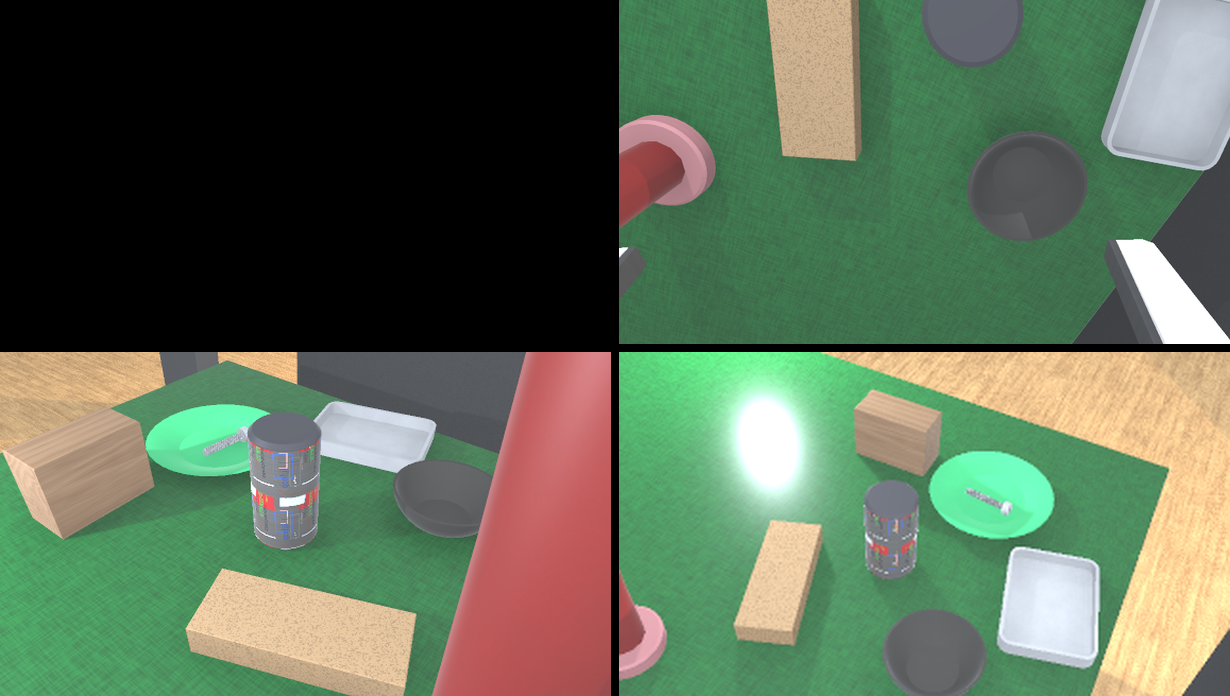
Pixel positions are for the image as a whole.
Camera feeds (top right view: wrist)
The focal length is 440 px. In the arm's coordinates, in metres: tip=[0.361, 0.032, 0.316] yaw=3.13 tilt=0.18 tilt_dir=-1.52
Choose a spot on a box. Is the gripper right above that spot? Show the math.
Box: pixel (816, 74)
Going straight down, the gripper lands at: (941, 37)
Error right in the image ≈ -0.108 m
Error up in the image ≈ -0.028 m
Image right, in the arm's axes = (cos(yaw), sin(yaw)) = (cos(3.13), sin(3.13)) = (-1.000, 0.012)
Image up, in the arm's axes = (-sin(yaw), cos(yaw)) = (-0.012, -1.000)
Move = error right × image right + error up × image up = -0.108 × (-1.000, 0.012) + (-0.028) × (-0.012, -1.000) = (0.108, 0.027) m
New position = tip + move = (0.361, 0.032) + (0.108, 0.027) = (0.469, 0.059) m
Distance to move = √(0.108² + 0.027²) = 0.111 m
Lined up (within 0.02 m)? 0.111 ≥ 0.02, so no
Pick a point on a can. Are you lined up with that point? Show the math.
Can: pixel (972, 26)
Going straight down, the gripper lands at: (941, 37)
Error right in the image ≈ 0.025 m
Error up in the image ≈ 0.019 m
Image right, in the arm's axes = (cos(yaw), sin(yaw)) = (cos(3.13), sin(3.13)) = (-1.000, 0.012)
Image up, in the arm's axes = (-sin(yaw), cos(yaw)) = (-0.012, -1.000)
Move = error right × image right + error up × image up = 0.025 × (-1.000, 0.012) + 0.019 × (-0.012, -1.000) = (-0.025, -0.019) m
New position = tip + move = (0.361, 0.032) + (-0.025, -0.019) = (0.336, 0.013) m
Distance to move = √((-0.025)² + (-0.019)²) = 0.031 m
Lined up (within 0.02 m)? 0.031 ≥ 0.02, so no
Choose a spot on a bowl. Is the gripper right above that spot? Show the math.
Bowl: pixel (1027, 186)
Going straight down, the gripper lands at: (941, 37)
Error right in the image ≈ 0.088 m
Error up in the image ≈ -0.148 m
Image right, in the arm's axes = (cos(yaw), sin(yaw)) = (cos(3.13), sin(3.13)) = (-1.000, 0.012)
Image up, in the arm's axes = (-sin(yaw), cos(yaw)) = (-0.012, -1.000)
Move = error right × image right + error up × image up = 0.088 × (-1.000, 0.012) + (-0.148) × (-0.012, -1.000) = (-0.086, 0.149) m
New position = tip + move = (0.361, 0.032) + (-0.086, 0.149) = (0.275, 0.181) m
Distance to move = √((-0.086)² + 0.149²) = 0.172 m
Lined up (within 0.02 m)? 0.172 ≥ 0.02, so no
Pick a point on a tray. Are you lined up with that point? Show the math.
Tray: pixel (1188, 78)
Going straight down, the gripper lands at: (941, 37)
Error right in the image ≈ 0.235 m
Error up in the image ≈ -0.035 m
Image right, in the arm's axes = (cos(yaw), sin(yaw)) = (cos(3.13), sin(3.13)) = (-1.000, 0.012)
Image up, in the arm's axes = (-sin(yaw), cos(yaw)) = (-0.012, -1.000)
Move = error right × image right + error up × image up = 0.235 × (-1.000, 0.012) + (-0.035) × (-0.012, -1.000) = (-0.235, 0.038) m
New position = tip + move = (0.361, 0.032) + (-0.235, 0.038) = (0.126, 0.070) m
Distance to move = √((-0.235)² + 0.038²) = 0.238 m
Lined up (within 0.02 m)? 0.238 ≥ 0.02, so no
